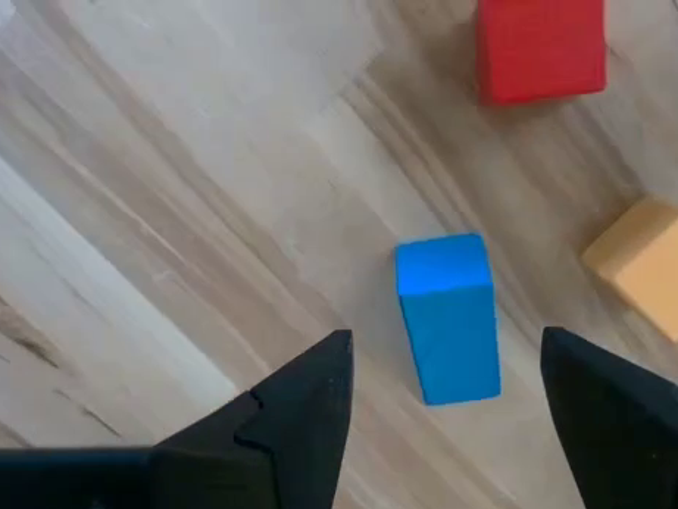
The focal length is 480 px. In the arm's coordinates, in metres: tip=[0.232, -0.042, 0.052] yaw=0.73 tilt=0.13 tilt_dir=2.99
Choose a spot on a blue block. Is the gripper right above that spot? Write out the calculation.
Blue block: at (450, 315)
Where the gripper would land: (450, 292)
Error right in the image ≈ 0.000 m
Error up in the image ≈ -0.008 m
Image right, in the arm's axes = (cos(yaw), sin(yaw)) = (cos(0.73), sin(0.73)) = (0.745, 0.667)
Image up, in the arm's axes = (-sin(yaw), cos(yaw)) = (-0.667, 0.745)
Move = error right × image right + error up × image up = 0.000 × (0.745, 0.667) + (-0.008) × (-0.667, 0.745) = (0.005, -0.006) m
New position = tip + move = (0.232, -0.042) + (0.005, -0.006) = (0.237, -0.048) m
Length of the move = √(0.005² + (-0.006)²) = 0.008 m
Lined up (within 0.02 m)? 0.008 < 0.02, so yes
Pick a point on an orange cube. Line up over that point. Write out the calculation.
Orange cube: at (664, 268)
Where the gripper would land: (450, 292)
Error right in the image ≈ 0.062 m
Error up in the image ≈ 0.011 m
Image right, in the arm's axes = (cos(yaw), sin(yaw)) = (cos(0.73), sin(0.73)) = (0.745, 0.667)
Image up, in the arm's axes = (-sin(yaw), cos(yaw)) = (-0.667, 0.745)
Move = error right × image right + error up × image up = 0.062 × (0.745, 0.667) + 0.011 × (-0.667, 0.745) = (0.039, 0.050) m
New position = tip + move = (0.232, -0.042) + (0.039, 0.050) = (0.271, 0.008) m
Length of the move = √(0.039² + 0.050²) = 0.063 m
Lined up to begin with (within 0.02 m)? 0.063 ≥ 0.02, so no
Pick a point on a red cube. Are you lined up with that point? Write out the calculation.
Red cube: at (541, 49)
Where the gripper would land: (450, 292)
Error right in the image ≈ 0.022 m
Error up in the image ≈ 0.070 m
Image right, in the arm's axes = (cos(yaw), sin(yaw)) = (cos(0.73), sin(0.73)) = (0.745, 0.667)
Image up, in the arm's axes = (-sin(yaw), cos(yaw)) = (-0.667, 0.745)
Move = error right × image right + error up × image up = 0.022 × (0.745, 0.667) + 0.070 × (-0.667, 0.745) = (-0.030, 0.067) m
New position = tip + move = (0.232, -0.042) + (-0.030, 0.067) = (0.202, 0.025) m
Length of the move = √((-0.030)² + 0.067²) = 0.073 m
Lined up (within 0.02 m)? 0.073 ≥ 0.02, so no
